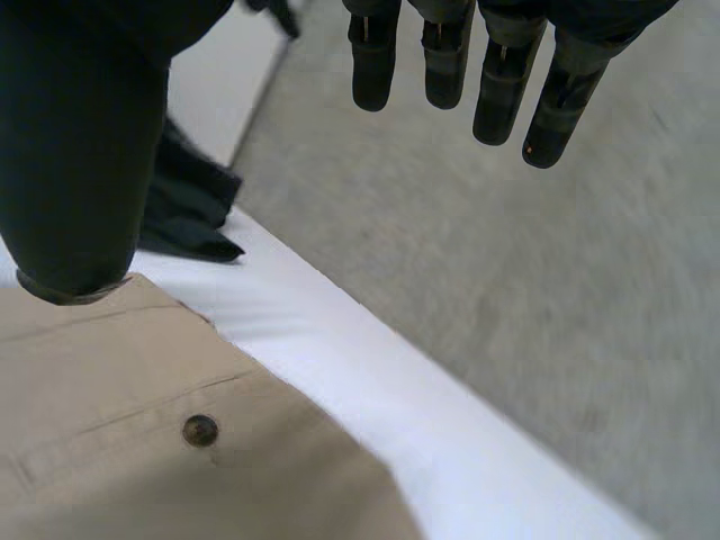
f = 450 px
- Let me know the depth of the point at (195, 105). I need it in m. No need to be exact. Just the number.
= 0.87
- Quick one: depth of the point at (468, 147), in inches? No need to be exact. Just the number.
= 26
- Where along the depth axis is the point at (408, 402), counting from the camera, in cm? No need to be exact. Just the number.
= 50
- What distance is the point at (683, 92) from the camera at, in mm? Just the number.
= 518
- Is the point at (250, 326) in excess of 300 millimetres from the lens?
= Yep
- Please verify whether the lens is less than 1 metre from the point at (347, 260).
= Yep
